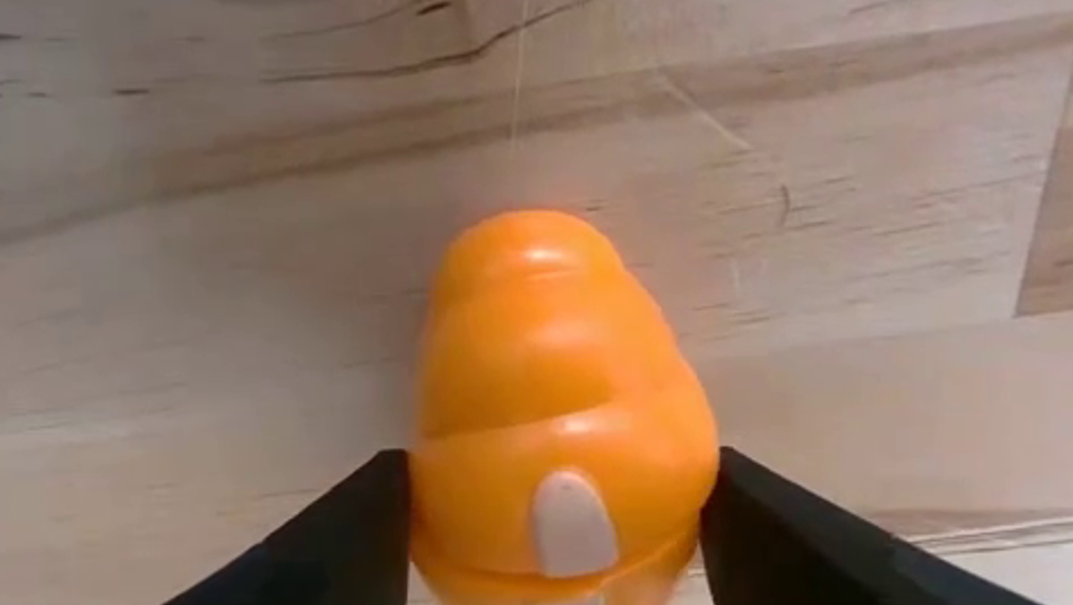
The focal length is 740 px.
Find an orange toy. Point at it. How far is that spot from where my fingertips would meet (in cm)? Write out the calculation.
Where the fingertips would meet: pixel (567, 482), depth ~ 10.9 cm
Orange toy: pixel (562, 454), depth ~ 8.7 cm
Ahead = object depth - fingertip depth = 8.7 - 10.9 = -2.2 cm
Right of the fingertips ~ -0.3 cm
Down from the fingertips ~ -0.7 cm
Distance = sqrt(ahead**2 + right**2 + down**2) = sqrt((-2.2)**2 + (-0.3)**2 + (-0.7)**2) = 2.3 cm
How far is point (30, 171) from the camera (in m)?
0.095
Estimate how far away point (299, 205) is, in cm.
9.9
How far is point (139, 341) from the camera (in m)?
0.108
